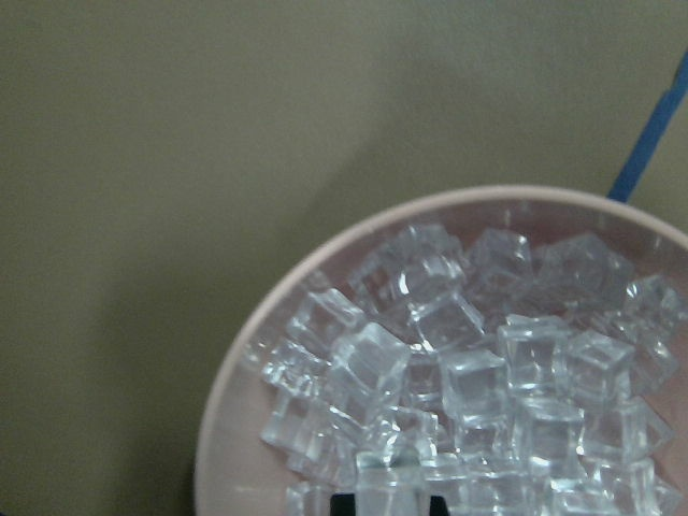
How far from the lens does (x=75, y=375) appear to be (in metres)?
0.259

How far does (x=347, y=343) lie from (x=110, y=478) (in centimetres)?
16.5

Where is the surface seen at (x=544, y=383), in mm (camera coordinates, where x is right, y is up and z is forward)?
(77, -49, 193)

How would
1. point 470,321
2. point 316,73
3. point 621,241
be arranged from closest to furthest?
point 621,241
point 470,321
point 316,73

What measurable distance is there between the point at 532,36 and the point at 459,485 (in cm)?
20.5

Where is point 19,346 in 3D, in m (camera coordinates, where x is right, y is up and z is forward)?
(-0.169, -0.047, 0.258)

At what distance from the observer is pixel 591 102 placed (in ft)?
0.790

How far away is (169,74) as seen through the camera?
24.3cm

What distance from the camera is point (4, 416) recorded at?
262mm

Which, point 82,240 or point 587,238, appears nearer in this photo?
point 587,238

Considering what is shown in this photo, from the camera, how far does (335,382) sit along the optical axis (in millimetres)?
200

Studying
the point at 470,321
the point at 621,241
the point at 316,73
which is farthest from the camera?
the point at 316,73

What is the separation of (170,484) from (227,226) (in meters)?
0.141

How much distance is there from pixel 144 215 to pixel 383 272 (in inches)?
5.18

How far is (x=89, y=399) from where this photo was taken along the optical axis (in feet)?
0.853

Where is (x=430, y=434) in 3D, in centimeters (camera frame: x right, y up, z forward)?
(3.4, -7.2, 20.1)

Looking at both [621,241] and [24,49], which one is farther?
[24,49]

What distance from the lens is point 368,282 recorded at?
199 mm

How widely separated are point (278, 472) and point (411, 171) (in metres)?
0.153

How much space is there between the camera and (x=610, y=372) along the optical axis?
0.186m

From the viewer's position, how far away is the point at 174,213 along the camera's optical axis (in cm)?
25.0

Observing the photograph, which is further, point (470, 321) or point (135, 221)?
point (135, 221)

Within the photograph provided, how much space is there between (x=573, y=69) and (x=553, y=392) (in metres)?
0.153
